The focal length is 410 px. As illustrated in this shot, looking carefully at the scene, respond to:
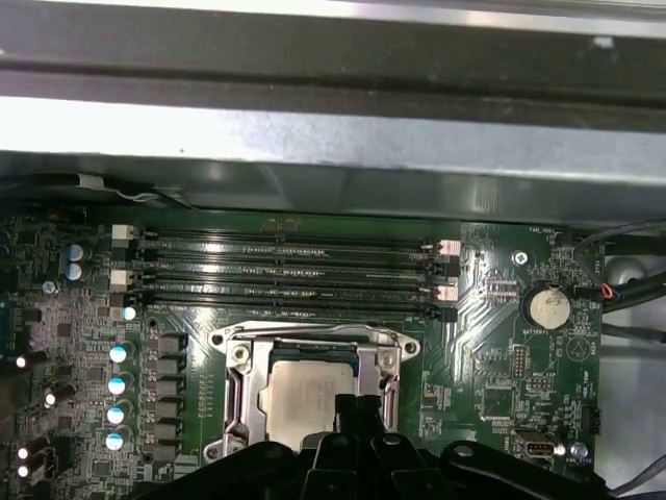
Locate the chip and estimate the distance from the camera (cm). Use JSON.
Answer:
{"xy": [310, 401], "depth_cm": 19.4}

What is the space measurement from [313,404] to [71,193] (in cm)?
14.2

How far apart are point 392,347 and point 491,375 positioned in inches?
2.07

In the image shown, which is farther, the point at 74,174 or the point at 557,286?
the point at 557,286

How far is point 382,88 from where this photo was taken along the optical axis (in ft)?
0.172

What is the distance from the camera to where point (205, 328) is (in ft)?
0.655

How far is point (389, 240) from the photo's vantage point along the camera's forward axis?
199 millimetres

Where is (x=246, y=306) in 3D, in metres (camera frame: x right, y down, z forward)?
(-0.040, 0.025, 0.198)

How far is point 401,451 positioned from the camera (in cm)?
10.9

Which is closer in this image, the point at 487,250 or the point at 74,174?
the point at 74,174

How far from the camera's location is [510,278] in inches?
8.01

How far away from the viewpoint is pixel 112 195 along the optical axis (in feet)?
0.592

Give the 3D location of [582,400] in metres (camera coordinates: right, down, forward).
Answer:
(0.126, 0.073, 0.205)

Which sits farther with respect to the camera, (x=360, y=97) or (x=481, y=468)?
(x=481, y=468)

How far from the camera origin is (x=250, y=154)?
0.052 meters

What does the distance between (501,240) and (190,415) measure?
0.572 ft

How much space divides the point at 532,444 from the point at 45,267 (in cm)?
24.8

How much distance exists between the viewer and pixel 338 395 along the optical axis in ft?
0.494
